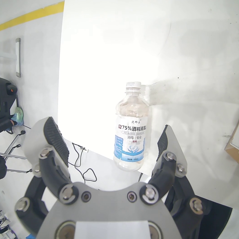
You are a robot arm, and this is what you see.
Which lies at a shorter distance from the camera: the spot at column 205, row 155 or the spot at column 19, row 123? spot at column 205, row 155
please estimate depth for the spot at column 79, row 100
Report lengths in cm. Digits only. 30.4
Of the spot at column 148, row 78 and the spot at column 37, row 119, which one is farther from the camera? spot at column 37, row 119
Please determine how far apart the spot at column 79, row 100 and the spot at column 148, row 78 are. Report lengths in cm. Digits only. 19.3
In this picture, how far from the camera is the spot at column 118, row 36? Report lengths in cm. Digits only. 23.8
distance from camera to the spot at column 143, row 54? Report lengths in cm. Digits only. 22.7
